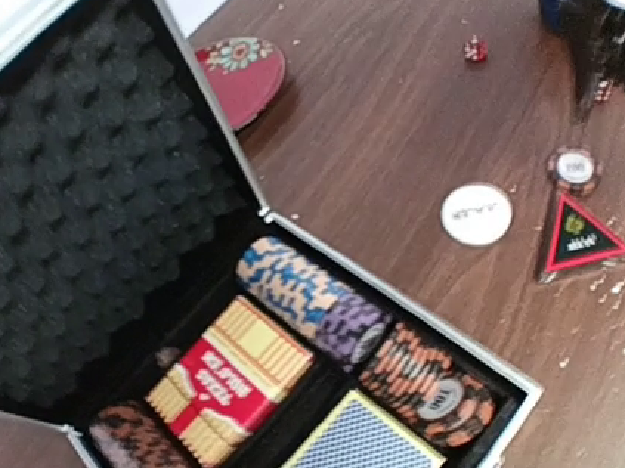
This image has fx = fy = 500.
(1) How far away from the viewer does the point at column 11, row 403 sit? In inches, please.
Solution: The point at column 11, row 403 lies at roughly 9.3 inches from the camera.
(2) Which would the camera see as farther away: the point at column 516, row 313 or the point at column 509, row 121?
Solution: Out of the point at column 516, row 313 and the point at column 509, row 121, the one further from the camera is the point at column 509, row 121.
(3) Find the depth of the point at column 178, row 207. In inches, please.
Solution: In camera coordinates, the point at column 178, row 207 has a depth of 11.1 inches.
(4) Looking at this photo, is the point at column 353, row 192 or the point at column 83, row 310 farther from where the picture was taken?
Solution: In terms of distance to the camera, between the point at column 353, row 192 and the point at column 83, row 310 the larger belongs to the point at column 353, row 192.
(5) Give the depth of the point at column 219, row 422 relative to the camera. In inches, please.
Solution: The distance from the camera to the point at column 219, row 422 is 10.6 inches.
